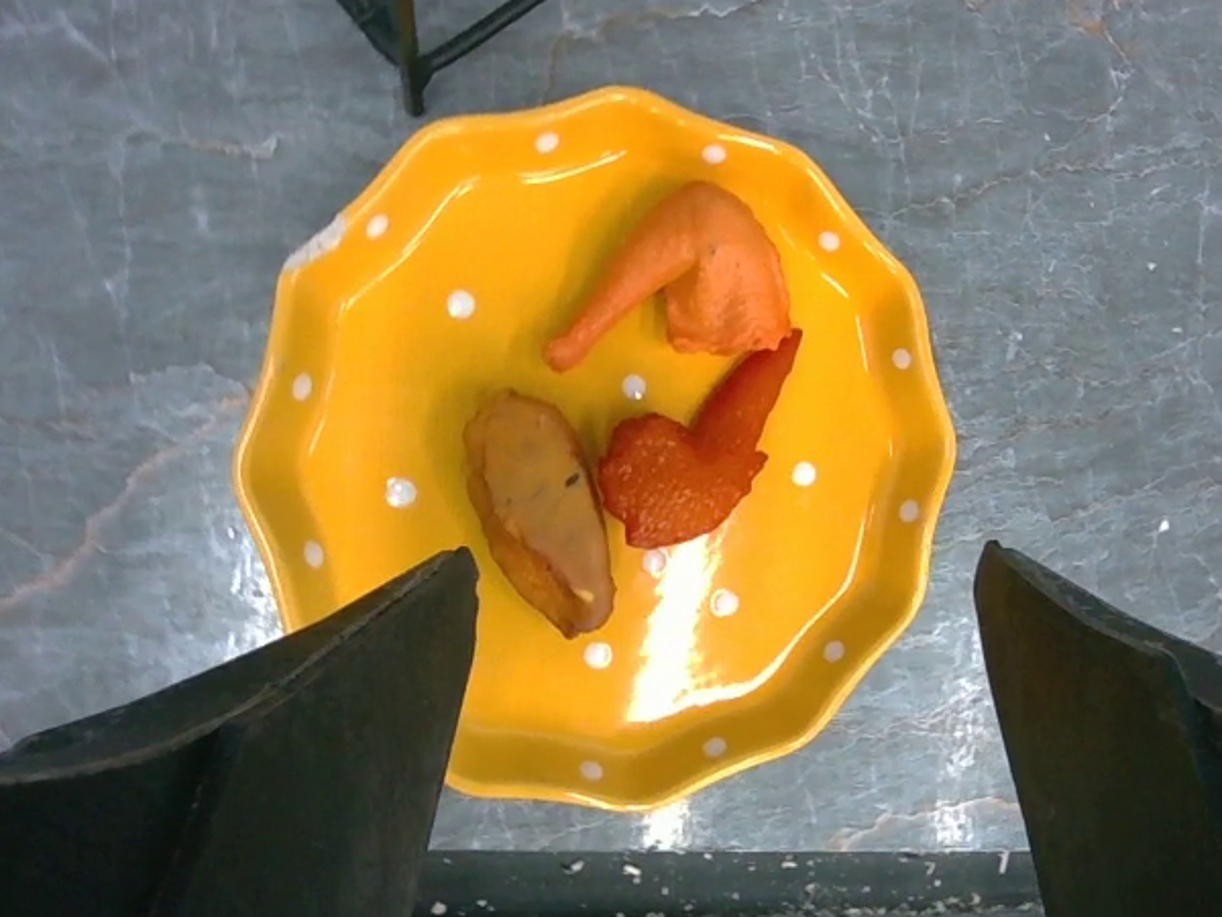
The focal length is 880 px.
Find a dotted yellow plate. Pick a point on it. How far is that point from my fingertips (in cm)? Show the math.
Where the fingertips would meet: pixel (725, 577), depth ≈ 14.9 cm
Dotted yellow plate: pixel (428, 292), depth ≈ 23.3 cm
Ahead = object depth - fingertip depth = 23.3 - 14.9 = 8.4 cm
Right of the fingertips ≈ -8.0 cm
Down from the fingertips ≈ -6.5 cm
Distance = sqrt(ahead^2 + right^2 + down^2) = sqrt(8.4^2 + (-8.0)^2 + (-6.5)^2) = 13.3 cm
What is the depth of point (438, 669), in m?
0.13
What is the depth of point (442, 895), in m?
0.26
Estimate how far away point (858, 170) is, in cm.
28.2
